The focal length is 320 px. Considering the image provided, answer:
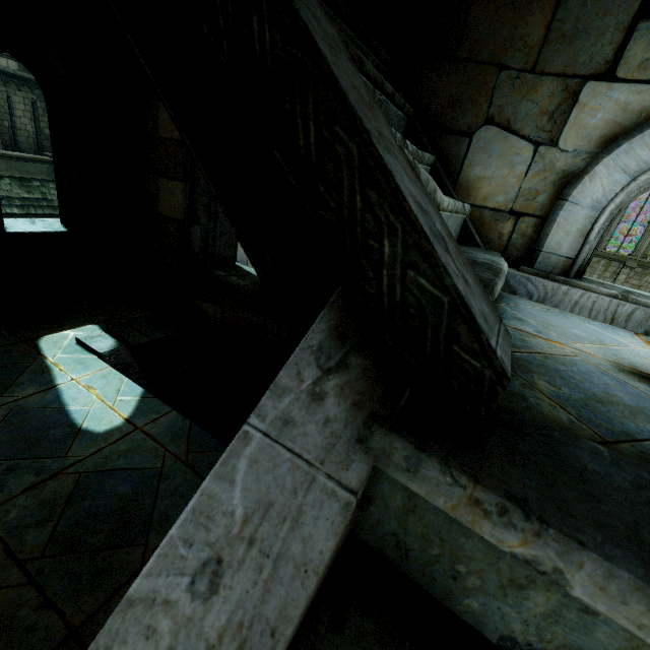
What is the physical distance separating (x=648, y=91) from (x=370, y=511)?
2.94m

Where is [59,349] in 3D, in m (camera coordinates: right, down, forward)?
(-2.75, 0.26, 3.36)

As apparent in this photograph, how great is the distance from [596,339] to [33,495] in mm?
3418

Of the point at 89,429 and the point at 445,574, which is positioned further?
the point at 89,429

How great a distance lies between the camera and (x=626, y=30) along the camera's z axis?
1.97m

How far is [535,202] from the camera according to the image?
2406 mm

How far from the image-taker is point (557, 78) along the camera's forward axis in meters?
2.18

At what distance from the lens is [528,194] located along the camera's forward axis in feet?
7.92

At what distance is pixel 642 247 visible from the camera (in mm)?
22234

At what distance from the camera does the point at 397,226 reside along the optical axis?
23.9 inches

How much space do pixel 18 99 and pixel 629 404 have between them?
25.0 m

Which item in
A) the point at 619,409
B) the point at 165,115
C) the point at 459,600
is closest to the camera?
the point at 459,600

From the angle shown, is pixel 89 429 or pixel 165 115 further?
pixel 165 115

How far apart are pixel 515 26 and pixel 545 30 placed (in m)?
0.20

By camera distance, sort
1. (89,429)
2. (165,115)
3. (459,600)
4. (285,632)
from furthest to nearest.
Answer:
(165,115) → (89,429) → (459,600) → (285,632)

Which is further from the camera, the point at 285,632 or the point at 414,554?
the point at 414,554

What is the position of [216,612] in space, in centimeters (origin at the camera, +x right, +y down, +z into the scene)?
(-17, 46, 52)

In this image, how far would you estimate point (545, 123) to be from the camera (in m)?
2.26

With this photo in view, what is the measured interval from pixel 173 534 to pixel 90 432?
99.5 inches

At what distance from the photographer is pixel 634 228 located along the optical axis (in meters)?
52.5

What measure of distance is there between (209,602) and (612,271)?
3100cm

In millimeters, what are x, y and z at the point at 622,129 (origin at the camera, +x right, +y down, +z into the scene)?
(1912, -1258, 2092)

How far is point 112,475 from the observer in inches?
88.6
